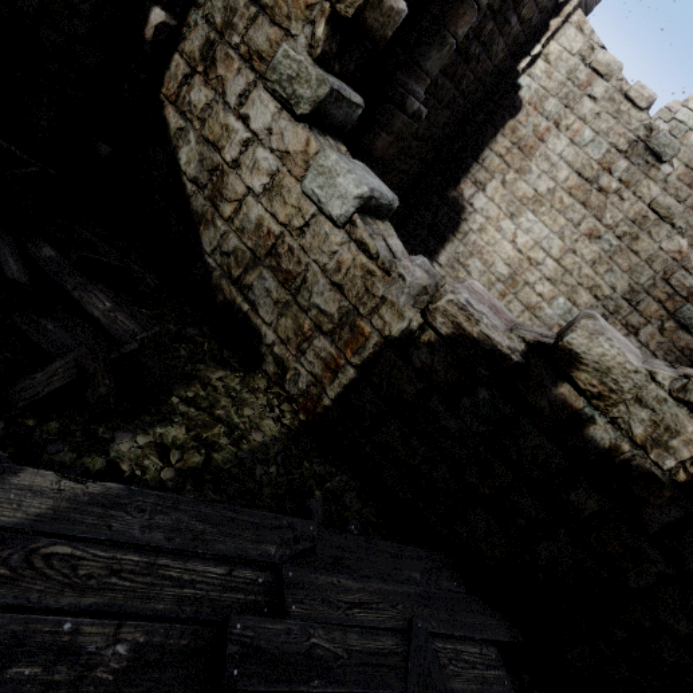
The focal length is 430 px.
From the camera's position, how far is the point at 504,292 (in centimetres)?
1233

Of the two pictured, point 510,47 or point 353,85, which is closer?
point 353,85

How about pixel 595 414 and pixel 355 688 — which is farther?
pixel 595 414

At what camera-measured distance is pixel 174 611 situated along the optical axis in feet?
8.53

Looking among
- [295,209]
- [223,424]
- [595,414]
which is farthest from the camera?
[295,209]

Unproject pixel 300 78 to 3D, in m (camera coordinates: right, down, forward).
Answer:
(-0.44, -2.61, 4.17)

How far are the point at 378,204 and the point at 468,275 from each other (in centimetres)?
910

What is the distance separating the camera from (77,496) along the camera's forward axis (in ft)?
9.02

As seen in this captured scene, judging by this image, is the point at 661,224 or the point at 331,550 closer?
the point at 331,550

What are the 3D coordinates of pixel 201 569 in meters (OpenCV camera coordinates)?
(-0.94, 1.45, 2.87)

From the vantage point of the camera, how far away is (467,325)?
3789 millimetres

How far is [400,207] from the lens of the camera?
13.2 m

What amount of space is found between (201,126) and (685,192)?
15739mm

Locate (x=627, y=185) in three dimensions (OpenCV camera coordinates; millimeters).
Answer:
(7142, -4083, 10443)

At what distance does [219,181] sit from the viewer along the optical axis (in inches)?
195

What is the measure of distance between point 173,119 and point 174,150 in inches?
13.4

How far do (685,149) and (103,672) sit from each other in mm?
18670

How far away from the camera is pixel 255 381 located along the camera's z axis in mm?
4910

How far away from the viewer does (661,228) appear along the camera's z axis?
10266 mm

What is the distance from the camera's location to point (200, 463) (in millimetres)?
3732

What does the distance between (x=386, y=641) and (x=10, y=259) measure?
440 centimetres

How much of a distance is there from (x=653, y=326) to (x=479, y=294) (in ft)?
30.8

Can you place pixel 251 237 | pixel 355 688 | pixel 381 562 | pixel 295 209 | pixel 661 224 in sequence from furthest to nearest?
pixel 661 224 → pixel 251 237 → pixel 295 209 → pixel 381 562 → pixel 355 688
